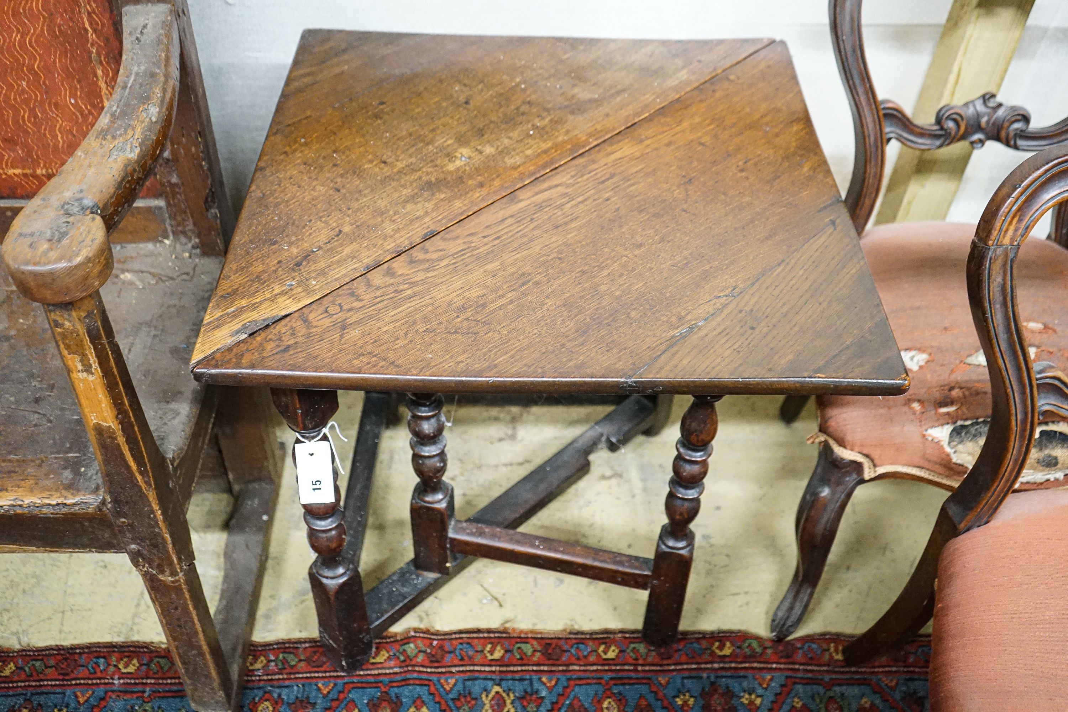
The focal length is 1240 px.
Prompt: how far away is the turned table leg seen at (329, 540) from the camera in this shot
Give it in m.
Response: That's 1.568 meters.

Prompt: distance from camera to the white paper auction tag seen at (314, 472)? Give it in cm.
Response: Looks like 147.5 centimeters.

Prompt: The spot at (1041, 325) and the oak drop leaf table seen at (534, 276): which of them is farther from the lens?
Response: Probably the spot at (1041, 325).

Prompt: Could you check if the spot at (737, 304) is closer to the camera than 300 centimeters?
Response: Yes.

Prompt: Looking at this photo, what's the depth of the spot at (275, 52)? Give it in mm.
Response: It's roughly 1939 millimeters from the lens.

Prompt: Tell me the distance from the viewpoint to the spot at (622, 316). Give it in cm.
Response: That's 133.8 centimeters.

